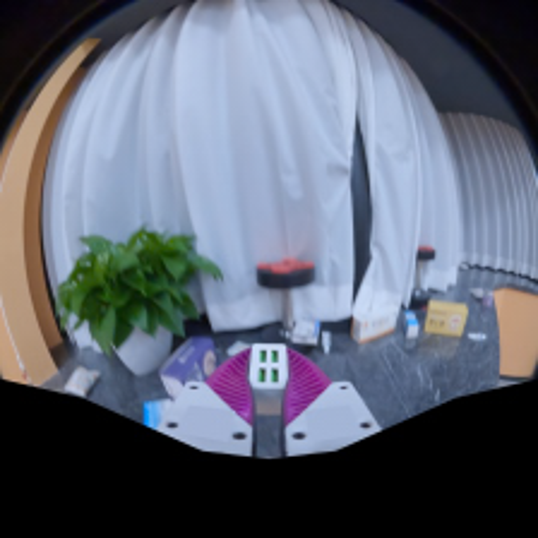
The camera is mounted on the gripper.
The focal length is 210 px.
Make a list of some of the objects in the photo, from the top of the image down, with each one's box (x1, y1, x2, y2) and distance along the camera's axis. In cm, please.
green potted plant: [55, 228, 223, 375], 38.3 cm
red and black stool: [411, 245, 435, 310], 76.8 cm
red and black stool: [257, 257, 315, 343], 51.7 cm
white and orange box: [351, 307, 399, 343], 61.1 cm
purple box: [159, 336, 216, 399], 43.6 cm

